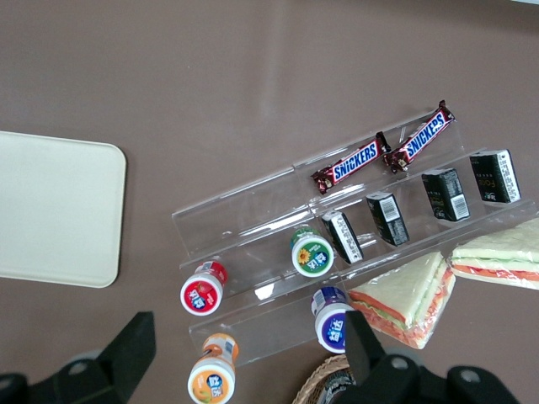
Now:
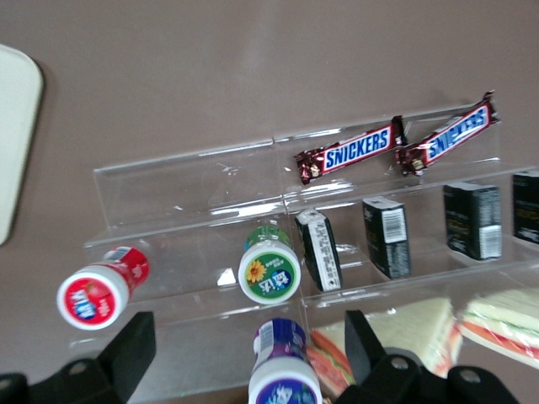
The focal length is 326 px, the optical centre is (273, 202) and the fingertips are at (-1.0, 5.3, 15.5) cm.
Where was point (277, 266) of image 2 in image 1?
[316, 250]
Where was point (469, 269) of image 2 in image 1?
[450, 229]
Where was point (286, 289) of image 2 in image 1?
[326, 264]
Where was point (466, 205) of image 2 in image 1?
[437, 185]
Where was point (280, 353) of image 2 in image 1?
[330, 302]
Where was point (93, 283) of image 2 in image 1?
[200, 283]
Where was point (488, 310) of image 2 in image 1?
[465, 253]
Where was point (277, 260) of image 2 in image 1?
[316, 246]
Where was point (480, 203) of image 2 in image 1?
[446, 182]
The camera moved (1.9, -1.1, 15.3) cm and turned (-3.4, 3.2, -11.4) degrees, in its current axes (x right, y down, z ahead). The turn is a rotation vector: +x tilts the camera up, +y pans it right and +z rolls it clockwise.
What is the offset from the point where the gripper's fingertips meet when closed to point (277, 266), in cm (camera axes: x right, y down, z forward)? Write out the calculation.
Match in image 1: (316, 250)
Lens distortion: small
Without the rotation = (316, 250) rotated by (3.4, -3.2, 11.4) degrees = (289, 236)
Shift in y = 236 - 266 = -30 px
Pixels from centre = 236 - 202 = 34 px
Depth = (focal length * move down - pixels from centre * move ahead) / shift = (326 * (-1.1) - 34 * 15.3) / (-30) = (-358.6 - 520.2) / (-30) = -878.8 / (-30) = 29.3 cm
Right of the camera = (x - centre x) * depth / focal length = (277 - 273) * 29.3 / 326 = 0.4 cm
Down from the camera = (y - centre y) * depth / focal length = (266 - 202) * 29.3 / 326 = 5.8 cm
From the fingertips = (right, down, depth) - fingertips = (0.4, 5.8, 29.3) - (-1.0, 5.3, 15.5) = (1.4, 0.5, 13.8) cm
Between the fingers? no
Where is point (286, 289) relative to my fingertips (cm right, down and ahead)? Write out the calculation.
Match in image 1: (326, 264)
Lens distortion: small
Without the rotation = (326, 264) rotated by (3.4, -3.2, 11.4) degrees = (296, 251)
Shift in y = 251 - 289 = -38 px
Pixels from centre = 251 - 202 = 49 px
Depth = (focal length * move down - pixels from centre * move ahead) / shift = (326 * (-1.1) - 49 * 15.3) / (-38) = (-358.6 - 749.7) / (-38) = -1108.3 / (-38) = 29.2 cm
Right of the camera = (x - centre x) * depth / focal length = (286 - 273) * 29.2 / 326 = 1.2 cm
Down from the camera = (y - centre y) * depth / focal length = (289 - 202) * 29.2 / 326 = 7.8 cm
From the fingertips = (right, down, depth) - fingertips = (1.2, 7.8, 29.2) - (-1.0, 5.3, 15.5) = (2.2, 2.5, 13.7) cm
Between the fingers? no
